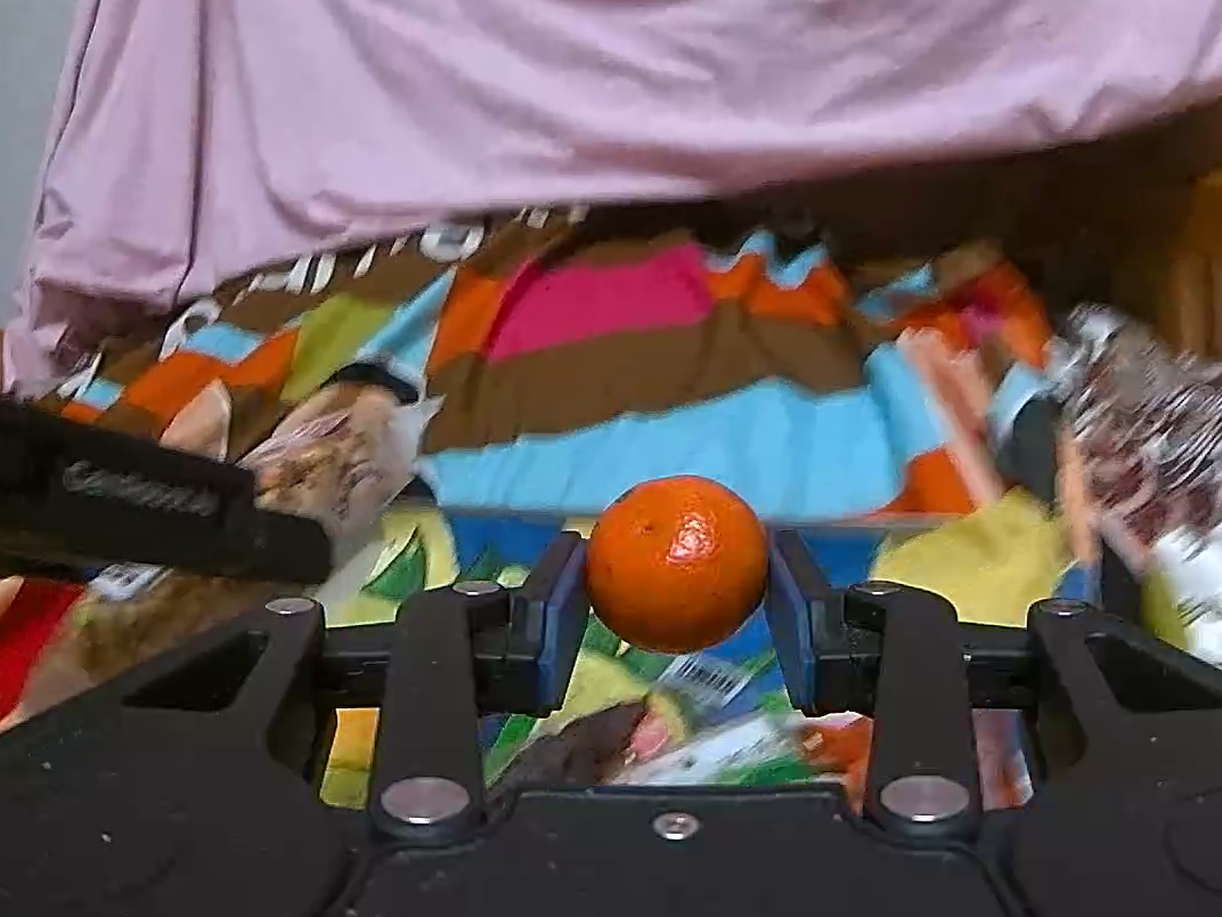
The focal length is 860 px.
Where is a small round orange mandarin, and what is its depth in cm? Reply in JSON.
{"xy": [676, 564], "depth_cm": 12.7}
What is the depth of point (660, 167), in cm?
59.4
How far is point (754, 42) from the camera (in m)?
0.564
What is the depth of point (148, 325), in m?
0.783
